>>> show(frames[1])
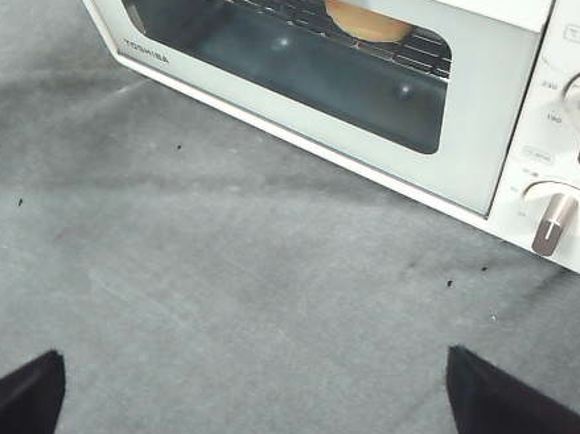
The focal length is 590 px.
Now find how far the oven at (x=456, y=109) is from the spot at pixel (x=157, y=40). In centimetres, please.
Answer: Straight line: 23.7 cm.
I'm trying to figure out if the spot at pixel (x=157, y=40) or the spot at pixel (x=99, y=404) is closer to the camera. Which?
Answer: Looks like the spot at pixel (x=99, y=404).
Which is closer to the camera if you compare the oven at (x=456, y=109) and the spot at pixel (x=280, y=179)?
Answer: The closer one is the oven at (x=456, y=109).
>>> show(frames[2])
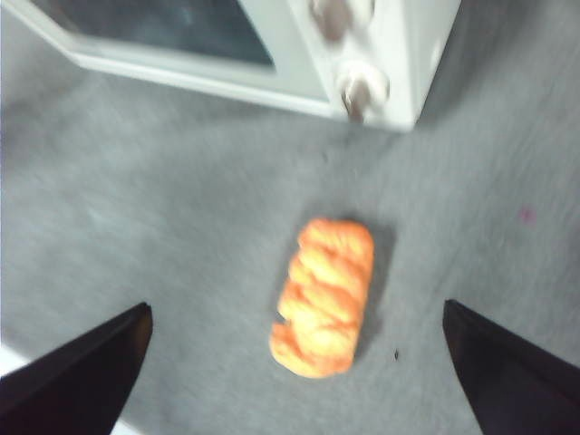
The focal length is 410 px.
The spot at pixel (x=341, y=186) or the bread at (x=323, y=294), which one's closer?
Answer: The bread at (x=323, y=294).
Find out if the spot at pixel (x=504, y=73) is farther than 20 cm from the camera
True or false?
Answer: True.
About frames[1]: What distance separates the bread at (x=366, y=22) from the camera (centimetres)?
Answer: About 31.8 cm.
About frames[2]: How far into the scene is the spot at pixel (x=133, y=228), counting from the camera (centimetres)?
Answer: That's 38.0 cm.
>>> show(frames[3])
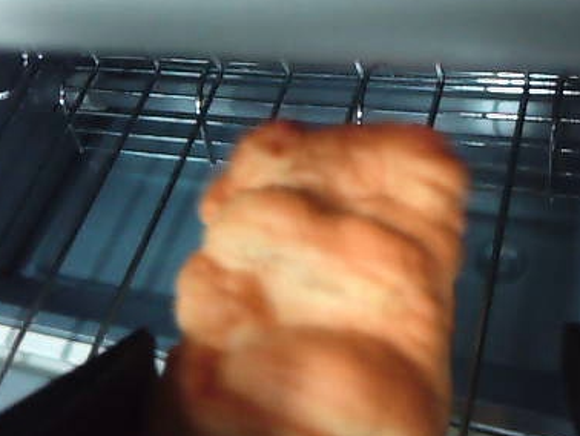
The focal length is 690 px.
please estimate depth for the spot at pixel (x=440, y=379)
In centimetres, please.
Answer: 11.9 cm.
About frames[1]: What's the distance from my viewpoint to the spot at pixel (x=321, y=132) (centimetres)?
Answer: Approximately 38.5 cm.
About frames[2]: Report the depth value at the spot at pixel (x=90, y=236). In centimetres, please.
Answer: About 39.2 cm.
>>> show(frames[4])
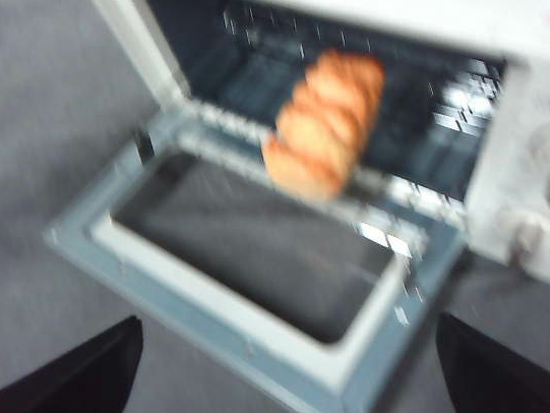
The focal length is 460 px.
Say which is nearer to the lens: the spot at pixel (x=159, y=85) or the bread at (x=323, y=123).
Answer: I'd say the bread at (x=323, y=123).
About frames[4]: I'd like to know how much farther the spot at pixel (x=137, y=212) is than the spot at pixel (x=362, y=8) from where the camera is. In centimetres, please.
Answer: Depth difference is 22.9 cm.
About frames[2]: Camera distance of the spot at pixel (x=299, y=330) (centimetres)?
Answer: The depth is 27.4 cm.
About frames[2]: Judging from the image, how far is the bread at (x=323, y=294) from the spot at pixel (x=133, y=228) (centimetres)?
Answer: 20.4 cm
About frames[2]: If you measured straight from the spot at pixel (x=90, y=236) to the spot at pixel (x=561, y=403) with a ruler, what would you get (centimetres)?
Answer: They're about 40.1 cm apart.
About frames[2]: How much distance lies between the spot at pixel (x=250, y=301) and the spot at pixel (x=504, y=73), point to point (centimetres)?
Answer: That's roughly 26.8 cm.
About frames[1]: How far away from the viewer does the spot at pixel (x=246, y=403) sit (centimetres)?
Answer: Its depth is about 34.3 cm.
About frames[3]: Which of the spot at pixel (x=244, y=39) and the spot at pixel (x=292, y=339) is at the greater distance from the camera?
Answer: It would be the spot at pixel (x=292, y=339).
